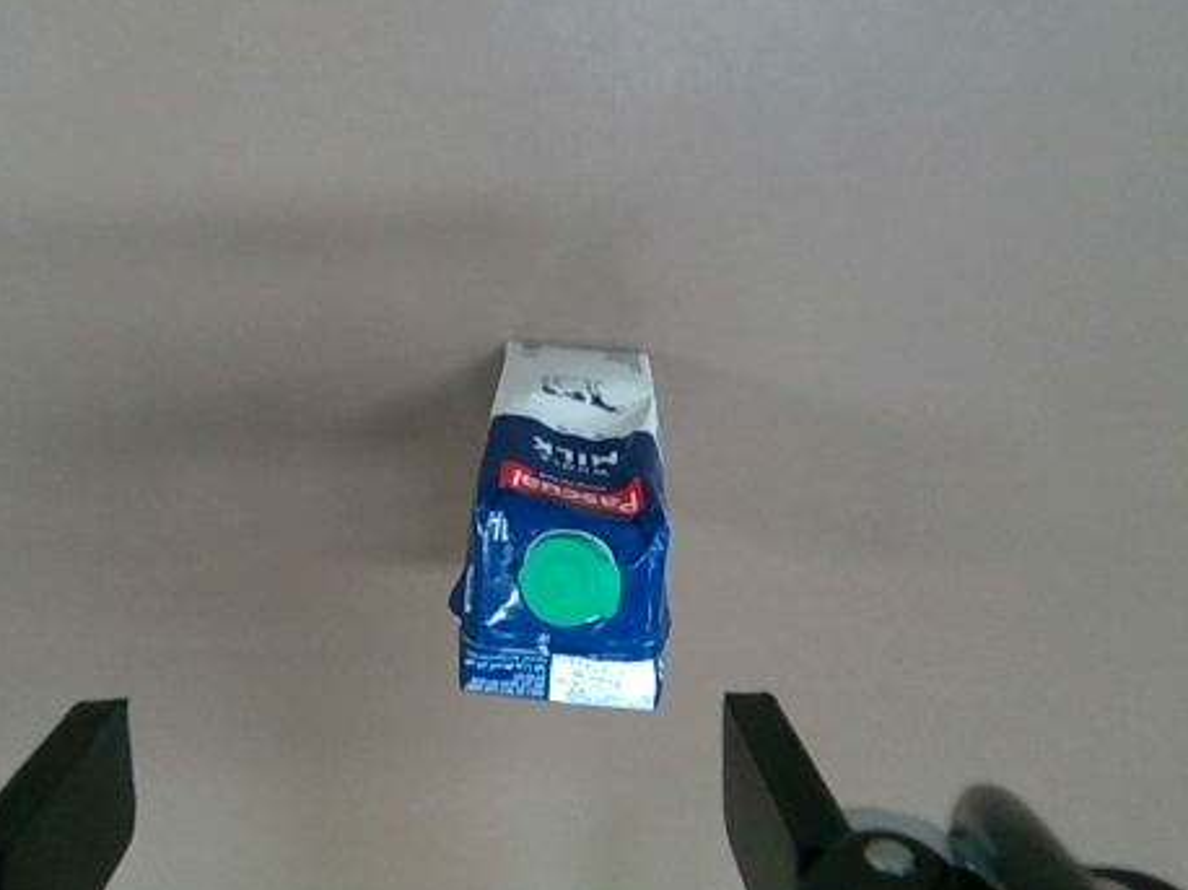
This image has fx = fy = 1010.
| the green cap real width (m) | 0.034 |
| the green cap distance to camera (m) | 0.341 |
